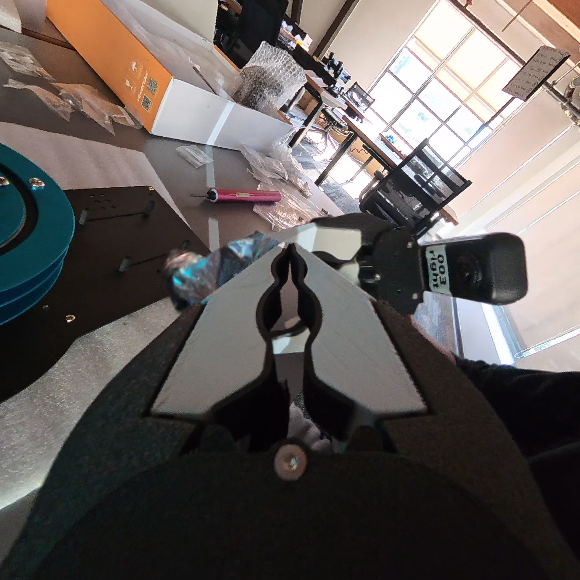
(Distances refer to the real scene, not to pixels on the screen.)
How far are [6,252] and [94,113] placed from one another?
32.2 cm

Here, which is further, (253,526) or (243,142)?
(243,142)

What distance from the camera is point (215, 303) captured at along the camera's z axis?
0.095 m

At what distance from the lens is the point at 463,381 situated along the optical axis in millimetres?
71

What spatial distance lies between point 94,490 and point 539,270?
364.8cm

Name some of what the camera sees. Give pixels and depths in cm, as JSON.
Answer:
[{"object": "bag", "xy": [206, 268], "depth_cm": 17.8}, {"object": "pink screwdriver", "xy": [247, 195], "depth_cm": 44.8}, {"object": "black plate", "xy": [116, 264], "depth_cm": 24.4}]

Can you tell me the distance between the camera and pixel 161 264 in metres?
0.271

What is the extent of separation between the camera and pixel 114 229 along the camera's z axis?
0.263 m

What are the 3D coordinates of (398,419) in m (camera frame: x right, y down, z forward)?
(0.023, 0.027, 0.064)

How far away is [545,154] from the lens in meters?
4.708

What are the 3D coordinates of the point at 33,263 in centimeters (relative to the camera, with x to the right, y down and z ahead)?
(-11.8, -1.3, 13.6)

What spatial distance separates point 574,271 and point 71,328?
3.313 meters

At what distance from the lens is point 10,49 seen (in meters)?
0.339

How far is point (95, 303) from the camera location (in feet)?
0.705

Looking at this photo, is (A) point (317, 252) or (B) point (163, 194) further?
(B) point (163, 194)

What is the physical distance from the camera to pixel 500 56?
15.034ft

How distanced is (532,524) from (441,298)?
3754mm

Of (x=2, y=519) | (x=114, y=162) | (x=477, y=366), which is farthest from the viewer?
(x=477, y=366)
